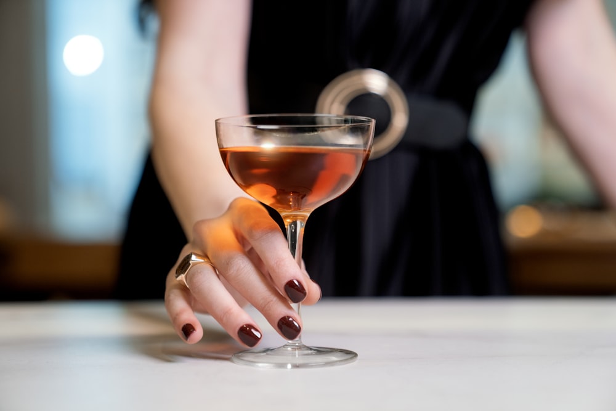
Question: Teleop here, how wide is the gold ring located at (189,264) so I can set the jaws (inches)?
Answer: approx. 0.8 inches

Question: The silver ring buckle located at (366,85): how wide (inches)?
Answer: approx. 3.0 inches

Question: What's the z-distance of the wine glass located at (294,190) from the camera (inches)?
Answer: approx. 26.7 inches

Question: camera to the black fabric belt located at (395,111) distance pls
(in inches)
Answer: approx. 41.1 inches

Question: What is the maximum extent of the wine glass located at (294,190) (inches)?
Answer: approx. 5.7 inches

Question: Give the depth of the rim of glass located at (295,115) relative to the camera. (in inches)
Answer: approx. 27.0 inches

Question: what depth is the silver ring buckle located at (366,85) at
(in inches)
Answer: approx. 40.6 inches

